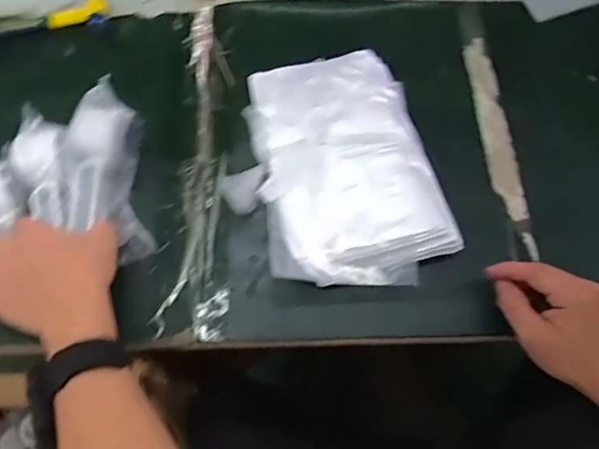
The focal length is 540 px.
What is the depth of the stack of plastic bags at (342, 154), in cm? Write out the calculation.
Edges: (221, 186), (440, 186)
True span ≈ 21.6 cm
Span in the image = 440 - 221 = 219 px
Depth = focal length × true span / span in the image = 540 × 21.6 / 219 = 53.3 cm
